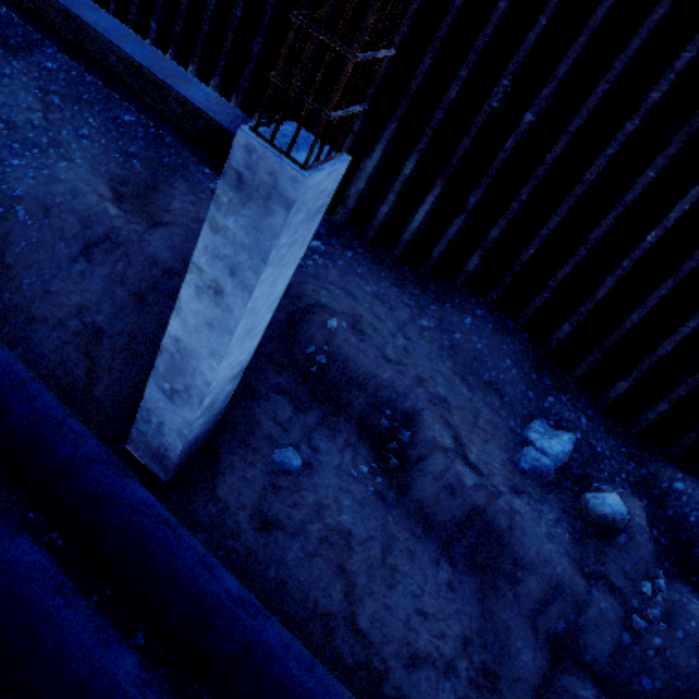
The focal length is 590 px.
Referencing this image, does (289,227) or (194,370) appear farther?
(194,370)

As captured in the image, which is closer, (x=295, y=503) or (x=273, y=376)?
(x=295, y=503)

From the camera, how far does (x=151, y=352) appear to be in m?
6.96

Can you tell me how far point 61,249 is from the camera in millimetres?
7315

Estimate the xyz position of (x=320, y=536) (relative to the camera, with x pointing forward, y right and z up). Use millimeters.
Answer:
(6360, -313, -1852)

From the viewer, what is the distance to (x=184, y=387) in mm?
5401

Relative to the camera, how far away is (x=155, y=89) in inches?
170

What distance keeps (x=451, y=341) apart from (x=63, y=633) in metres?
5.43

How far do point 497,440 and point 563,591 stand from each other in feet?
5.32

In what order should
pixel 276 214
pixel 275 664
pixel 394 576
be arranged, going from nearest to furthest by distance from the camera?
pixel 276 214
pixel 275 664
pixel 394 576

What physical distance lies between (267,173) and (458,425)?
4.30 meters

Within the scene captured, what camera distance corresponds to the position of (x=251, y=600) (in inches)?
192

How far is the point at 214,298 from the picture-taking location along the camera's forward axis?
4.67 m

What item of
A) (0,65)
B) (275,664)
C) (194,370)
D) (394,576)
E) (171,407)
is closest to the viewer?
(275,664)

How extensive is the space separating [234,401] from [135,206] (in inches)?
134

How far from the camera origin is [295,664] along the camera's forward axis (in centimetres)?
468

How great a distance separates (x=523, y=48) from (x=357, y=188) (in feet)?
9.81

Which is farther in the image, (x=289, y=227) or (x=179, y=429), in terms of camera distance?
(x=179, y=429)

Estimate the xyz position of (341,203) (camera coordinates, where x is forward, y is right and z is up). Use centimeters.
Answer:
(901, -14, 232)

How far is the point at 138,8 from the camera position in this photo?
29.5 feet

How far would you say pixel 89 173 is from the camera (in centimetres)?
798

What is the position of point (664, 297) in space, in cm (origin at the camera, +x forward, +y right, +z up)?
(732, 381, 68)

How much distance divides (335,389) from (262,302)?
8.67 ft
